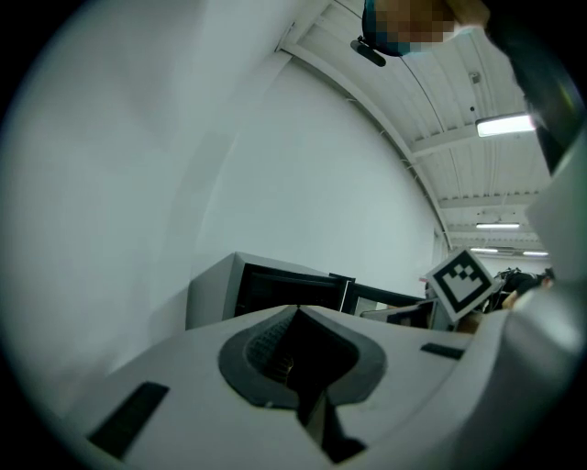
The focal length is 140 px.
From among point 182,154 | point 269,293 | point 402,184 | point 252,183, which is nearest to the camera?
point 269,293

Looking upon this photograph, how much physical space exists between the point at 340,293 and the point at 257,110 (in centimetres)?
112.1

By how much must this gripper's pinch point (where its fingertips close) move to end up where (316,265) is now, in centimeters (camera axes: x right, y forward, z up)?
(14.1, 79.5, -15.5)

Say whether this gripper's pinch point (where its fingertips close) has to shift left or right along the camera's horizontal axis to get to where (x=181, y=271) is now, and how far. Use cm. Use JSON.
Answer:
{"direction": "left", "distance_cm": 49.3}

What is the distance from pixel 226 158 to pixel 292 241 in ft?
1.919

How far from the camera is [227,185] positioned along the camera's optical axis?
2.080ft

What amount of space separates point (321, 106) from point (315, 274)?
138.3 centimetres

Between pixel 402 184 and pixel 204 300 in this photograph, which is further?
pixel 402 184

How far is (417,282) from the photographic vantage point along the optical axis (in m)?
2.076

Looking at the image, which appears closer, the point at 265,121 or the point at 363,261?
the point at 265,121

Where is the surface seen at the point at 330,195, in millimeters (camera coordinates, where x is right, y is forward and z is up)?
(263, 970, 288)

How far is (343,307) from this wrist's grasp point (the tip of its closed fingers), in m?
0.446

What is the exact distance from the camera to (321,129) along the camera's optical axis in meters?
0.948

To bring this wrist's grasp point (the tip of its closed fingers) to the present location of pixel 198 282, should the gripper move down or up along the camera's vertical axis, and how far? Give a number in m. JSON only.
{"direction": "down", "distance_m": 0.173}

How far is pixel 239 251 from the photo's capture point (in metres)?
0.667

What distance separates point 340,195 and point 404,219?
1352 mm

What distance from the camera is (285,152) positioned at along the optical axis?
2.612 ft

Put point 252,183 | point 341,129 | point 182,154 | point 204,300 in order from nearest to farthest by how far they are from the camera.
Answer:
point 182,154 < point 204,300 < point 252,183 < point 341,129

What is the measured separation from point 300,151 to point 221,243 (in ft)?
2.465

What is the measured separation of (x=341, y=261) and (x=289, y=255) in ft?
1.494

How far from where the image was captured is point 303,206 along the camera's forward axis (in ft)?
2.800

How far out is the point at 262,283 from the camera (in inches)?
14.36

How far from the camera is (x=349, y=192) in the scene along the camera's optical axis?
107.8 cm

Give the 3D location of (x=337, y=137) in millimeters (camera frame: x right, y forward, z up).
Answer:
(369, 1032, 848)

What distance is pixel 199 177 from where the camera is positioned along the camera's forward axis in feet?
1.736

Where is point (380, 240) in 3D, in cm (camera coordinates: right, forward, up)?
(89.1, 130.9, -5.7)

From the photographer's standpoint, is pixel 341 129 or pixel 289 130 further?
pixel 341 129
